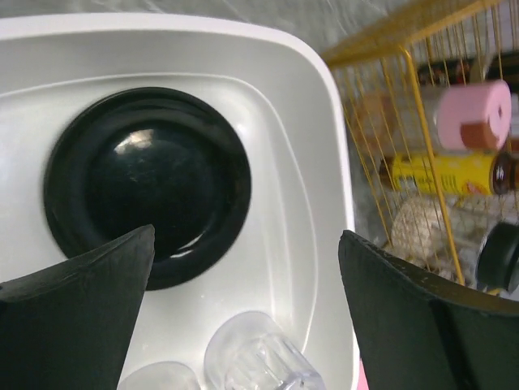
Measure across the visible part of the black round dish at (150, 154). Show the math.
Real span ≈ 14.6 cm
Edge pixels: (55, 145), (243, 222)
Span in pixels = √((243 - 55)² + (222 - 145)²) = 203 px
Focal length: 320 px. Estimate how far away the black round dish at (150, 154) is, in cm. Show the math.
Depth = focal length × real span / span in pixels = 320 × 14.6 / 203 = 23.0 cm
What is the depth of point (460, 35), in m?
0.42
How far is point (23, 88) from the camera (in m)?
0.19
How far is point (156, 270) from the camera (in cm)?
24.2
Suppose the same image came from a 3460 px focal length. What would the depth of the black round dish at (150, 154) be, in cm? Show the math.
Depth = focal length × real span / span in pixels = 3460 × 14.6 / 203 = 248.8 cm
